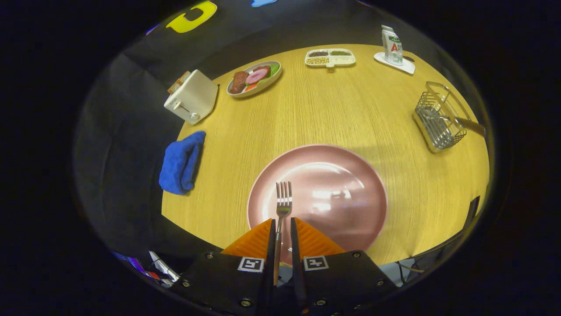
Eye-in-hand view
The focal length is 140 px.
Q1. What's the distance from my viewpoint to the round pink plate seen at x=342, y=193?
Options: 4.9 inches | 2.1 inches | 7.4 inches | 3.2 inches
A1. 7.4 inches

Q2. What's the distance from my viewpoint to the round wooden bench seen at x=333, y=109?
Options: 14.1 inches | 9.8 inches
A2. 9.8 inches

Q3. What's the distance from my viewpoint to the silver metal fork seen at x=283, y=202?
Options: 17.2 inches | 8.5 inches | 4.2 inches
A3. 8.5 inches

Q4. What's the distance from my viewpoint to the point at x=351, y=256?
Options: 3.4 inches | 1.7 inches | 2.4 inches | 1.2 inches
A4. 2.4 inches

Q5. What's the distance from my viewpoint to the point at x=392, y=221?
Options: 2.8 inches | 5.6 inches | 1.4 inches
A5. 5.6 inches

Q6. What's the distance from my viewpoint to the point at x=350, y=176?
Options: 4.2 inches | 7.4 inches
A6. 7.4 inches

